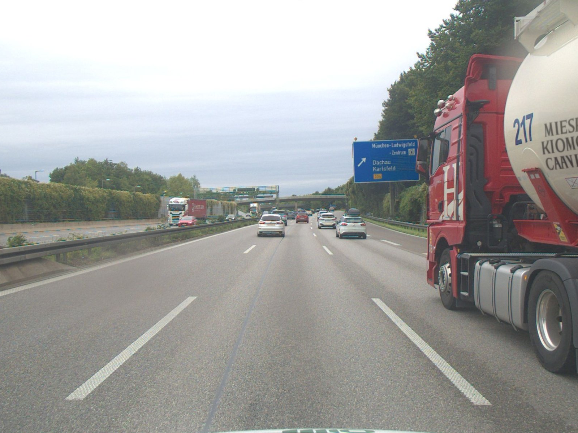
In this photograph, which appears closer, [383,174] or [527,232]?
[527,232]

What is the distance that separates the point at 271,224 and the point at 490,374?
104ft

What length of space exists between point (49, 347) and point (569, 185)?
19.6ft

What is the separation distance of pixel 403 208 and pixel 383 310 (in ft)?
193

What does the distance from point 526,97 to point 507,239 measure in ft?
6.27

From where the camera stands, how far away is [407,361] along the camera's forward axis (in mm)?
6092

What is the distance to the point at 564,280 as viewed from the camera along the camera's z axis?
5753 millimetres

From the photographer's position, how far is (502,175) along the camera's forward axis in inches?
319

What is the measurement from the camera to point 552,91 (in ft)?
19.2

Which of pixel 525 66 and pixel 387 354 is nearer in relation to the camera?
pixel 387 354

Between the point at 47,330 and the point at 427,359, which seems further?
the point at 47,330

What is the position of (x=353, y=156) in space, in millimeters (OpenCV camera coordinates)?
(8026, -7110, 72606)

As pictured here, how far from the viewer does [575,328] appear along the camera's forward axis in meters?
5.51

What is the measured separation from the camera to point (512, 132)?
8077mm

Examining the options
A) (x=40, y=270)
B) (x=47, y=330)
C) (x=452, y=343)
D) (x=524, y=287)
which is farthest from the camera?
(x=40, y=270)

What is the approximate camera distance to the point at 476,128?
27.7 feet

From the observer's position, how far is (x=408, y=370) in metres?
5.87

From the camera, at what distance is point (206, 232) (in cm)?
4188

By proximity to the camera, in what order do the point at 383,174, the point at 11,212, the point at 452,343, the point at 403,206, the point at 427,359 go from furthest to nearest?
the point at 383,174 > the point at 403,206 > the point at 11,212 > the point at 452,343 > the point at 427,359

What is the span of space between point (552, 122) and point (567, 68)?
53 cm

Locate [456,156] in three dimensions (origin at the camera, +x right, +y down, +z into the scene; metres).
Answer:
(2.78, -0.95, 9.63)

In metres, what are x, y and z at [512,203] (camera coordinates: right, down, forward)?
(3.09, -0.18, 8.03)

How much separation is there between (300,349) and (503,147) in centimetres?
390
